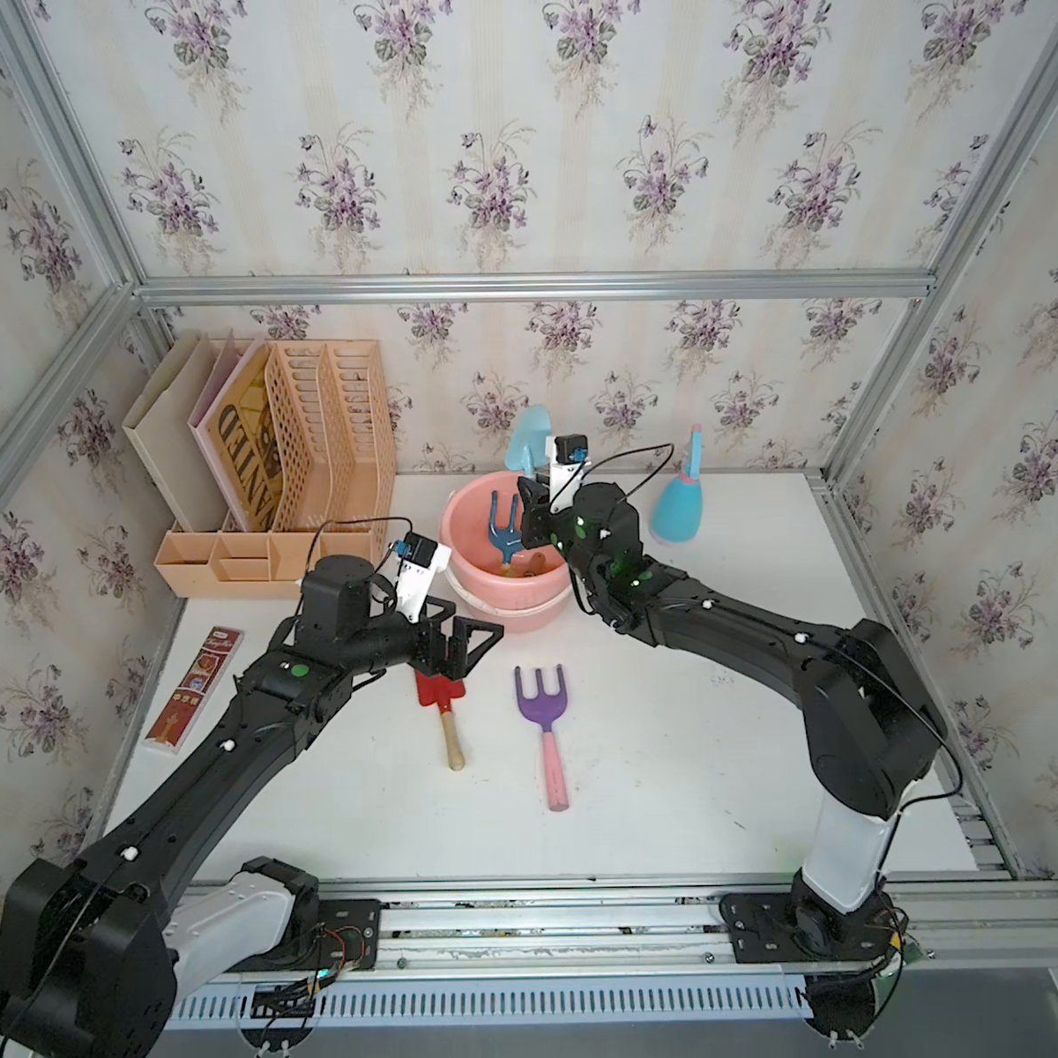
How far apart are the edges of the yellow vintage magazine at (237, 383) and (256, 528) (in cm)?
22.6
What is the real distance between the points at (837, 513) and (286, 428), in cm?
101.0
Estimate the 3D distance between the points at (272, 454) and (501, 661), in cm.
50.4
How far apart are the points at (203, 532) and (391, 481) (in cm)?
33.8
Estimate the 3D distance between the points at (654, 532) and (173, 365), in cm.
80.9
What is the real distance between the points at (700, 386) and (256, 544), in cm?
80.1
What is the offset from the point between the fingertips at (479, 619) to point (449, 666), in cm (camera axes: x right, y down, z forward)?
-2.8, 3.9, -8.6
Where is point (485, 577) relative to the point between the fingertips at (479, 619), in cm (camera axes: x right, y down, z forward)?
0.4, -4.5, 8.8
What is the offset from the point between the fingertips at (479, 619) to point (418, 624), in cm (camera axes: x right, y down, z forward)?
-6.1, -0.6, -8.4
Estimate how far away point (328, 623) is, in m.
0.60
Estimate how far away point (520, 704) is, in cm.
92.3
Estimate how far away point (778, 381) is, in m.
1.14
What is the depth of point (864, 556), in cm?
117.6
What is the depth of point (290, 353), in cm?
107.6
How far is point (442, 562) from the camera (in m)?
0.70
